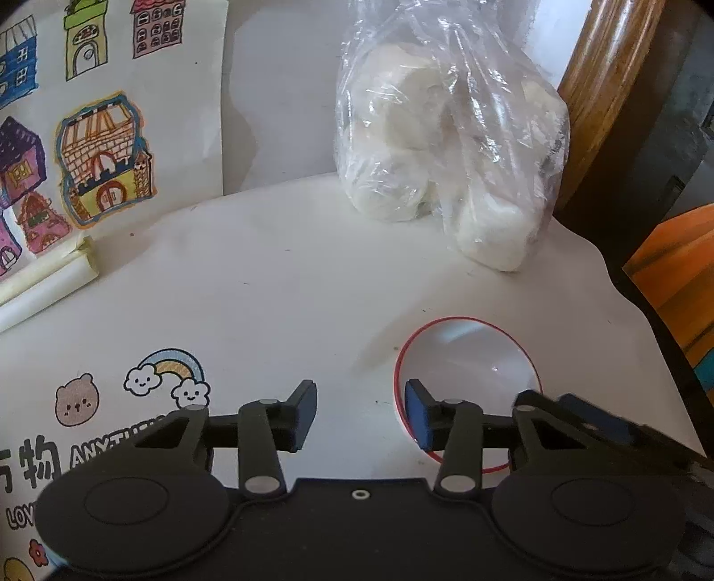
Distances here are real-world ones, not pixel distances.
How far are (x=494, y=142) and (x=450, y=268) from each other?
111 mm

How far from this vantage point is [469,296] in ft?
0.807

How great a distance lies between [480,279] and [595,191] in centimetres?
27.1

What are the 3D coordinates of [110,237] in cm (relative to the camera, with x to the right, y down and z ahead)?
(-20.3, -5.7, 21.2)

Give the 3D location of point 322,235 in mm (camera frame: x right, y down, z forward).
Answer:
(-29, -56, 254)

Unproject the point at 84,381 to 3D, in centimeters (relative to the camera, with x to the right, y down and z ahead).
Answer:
(-17.5, 4.6, 15.4)

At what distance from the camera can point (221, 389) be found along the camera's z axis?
0.175 metres

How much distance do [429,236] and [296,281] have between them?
0.121 meters

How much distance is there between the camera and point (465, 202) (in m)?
0.229

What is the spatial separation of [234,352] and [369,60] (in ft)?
0.690

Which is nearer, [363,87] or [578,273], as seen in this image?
[363,87]

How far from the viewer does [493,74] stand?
147 mm

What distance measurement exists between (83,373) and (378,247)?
0.234 meters

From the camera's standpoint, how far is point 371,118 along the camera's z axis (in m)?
0.199

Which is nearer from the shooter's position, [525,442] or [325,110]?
[525,442]

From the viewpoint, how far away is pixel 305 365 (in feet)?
0.636

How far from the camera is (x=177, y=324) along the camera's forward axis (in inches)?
7.54

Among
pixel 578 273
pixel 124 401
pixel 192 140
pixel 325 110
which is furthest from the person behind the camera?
pixel 578 273

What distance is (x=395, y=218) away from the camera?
0.271 meters

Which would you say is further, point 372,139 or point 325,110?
point 325,110

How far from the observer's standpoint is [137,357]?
173 millimetres

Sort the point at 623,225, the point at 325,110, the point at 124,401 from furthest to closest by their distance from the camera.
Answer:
1. the point at 623,225
2. the point at 325,110
3. the point at 124,401

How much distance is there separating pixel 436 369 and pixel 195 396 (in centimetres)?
13.9
